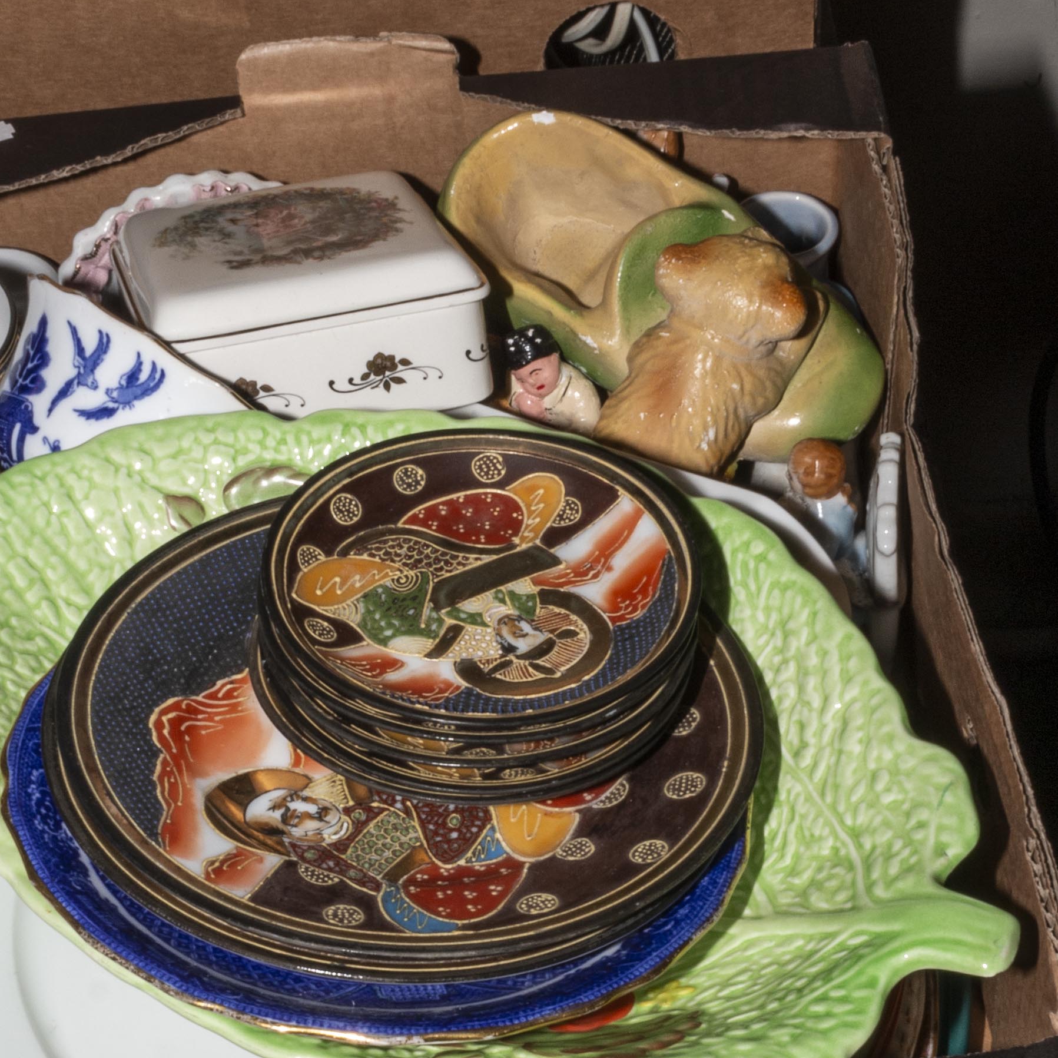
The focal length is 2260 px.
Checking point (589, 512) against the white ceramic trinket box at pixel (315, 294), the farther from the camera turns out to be the white ceramic trinket box at pixel (315, 294).
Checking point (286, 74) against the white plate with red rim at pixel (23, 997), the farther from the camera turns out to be point (286, 74).
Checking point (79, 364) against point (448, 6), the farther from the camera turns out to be point (448, 6).
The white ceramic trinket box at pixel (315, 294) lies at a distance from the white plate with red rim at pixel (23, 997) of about 0.270 metres.
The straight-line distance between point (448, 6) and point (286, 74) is 0.095 metres.
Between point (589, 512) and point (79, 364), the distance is 0.220 metres.
